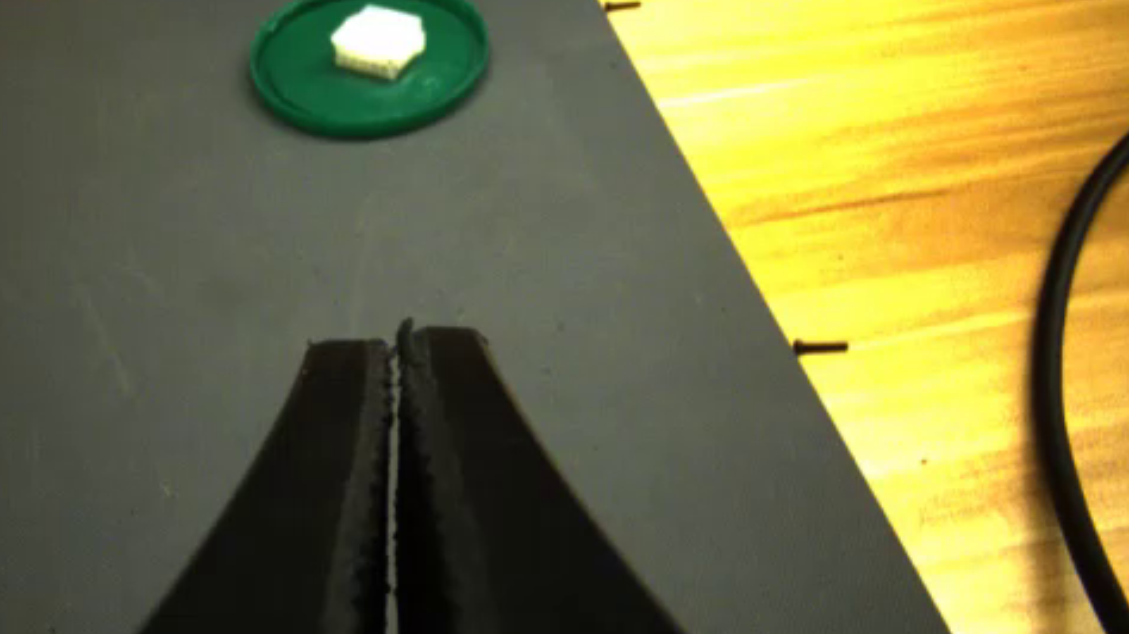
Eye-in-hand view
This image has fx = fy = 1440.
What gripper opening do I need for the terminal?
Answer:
0.027 meters
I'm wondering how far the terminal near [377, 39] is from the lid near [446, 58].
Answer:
0.021 meters
